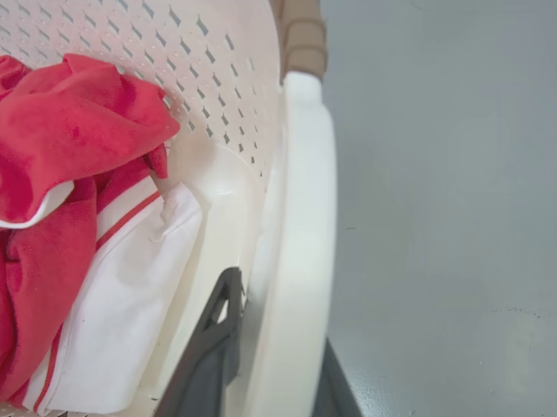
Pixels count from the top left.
<question>Find the distance between point (366, 104) and the camera. In mm, please. Return JSON.</question>
<answer>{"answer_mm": 381}</answer>
<question>Find the distance between point (407, 56) and the camera. In mm, please. Return JSON.</question>
<answer>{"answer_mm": 393}</answer>
<question>Find the distance between point (538, 62) and the camera. In mm, please. Return JSON.</question>
<answer>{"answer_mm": 404}</answer>
<question>Find the distance between point (555, 45) and the camera. In mm, please. Return JSON.</question>
<answer>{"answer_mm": 407}</answer>
<question>Find the distance between point (368, 47) and the camera. In mm, please. Return JSON.</question>
<answer>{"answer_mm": 394}</answer>
<question>Find the distance between point (545, 23) and the camera. In mm, please. Return JSON.</question>
<answer>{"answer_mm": 415}</answer>
<question>What distance is point (401, 72) from the camera at (mm)? Return JSON.</question>
<answer>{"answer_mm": 389}</answer>
